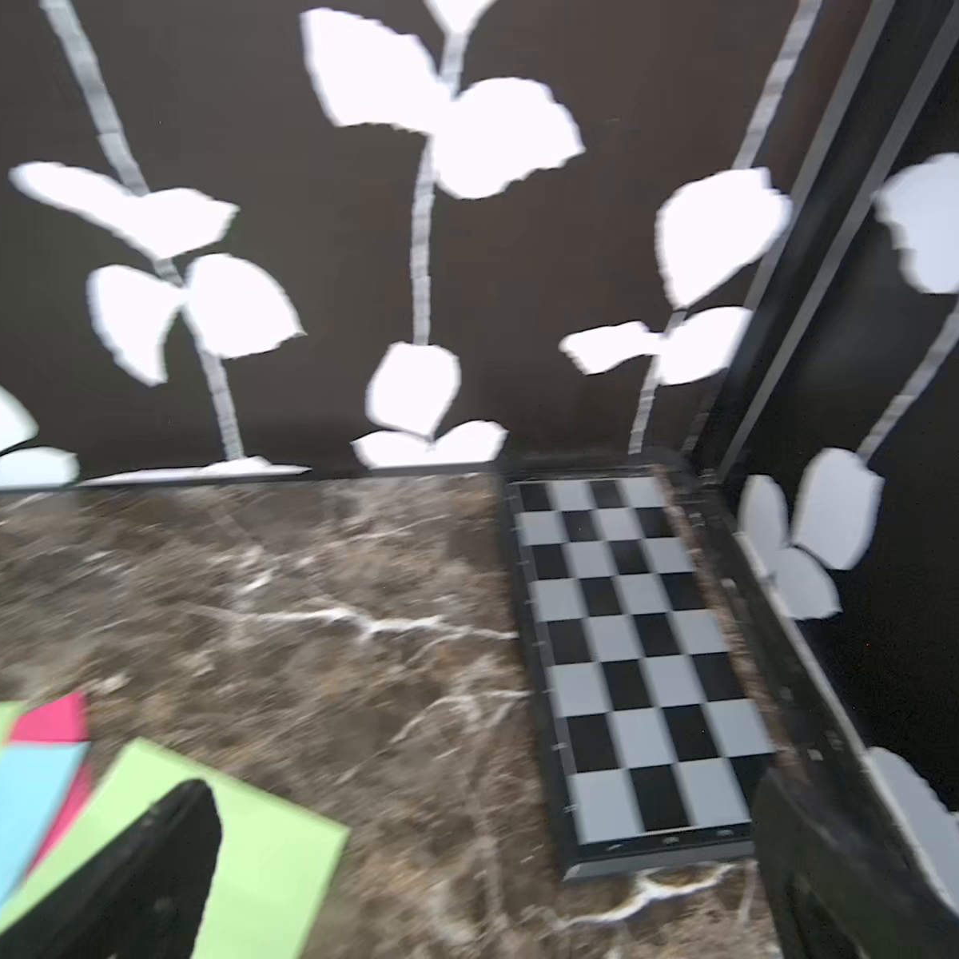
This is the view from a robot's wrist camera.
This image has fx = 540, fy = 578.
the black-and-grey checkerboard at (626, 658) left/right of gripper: Right
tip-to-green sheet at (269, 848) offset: 12.0 centimeters to the left; 21.5 centimeters down; 12.4 centimeters forward
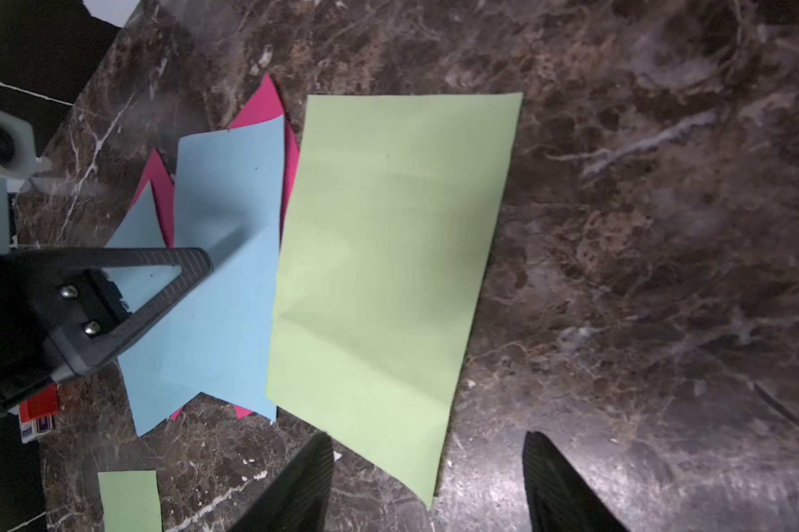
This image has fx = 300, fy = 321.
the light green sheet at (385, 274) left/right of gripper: Left
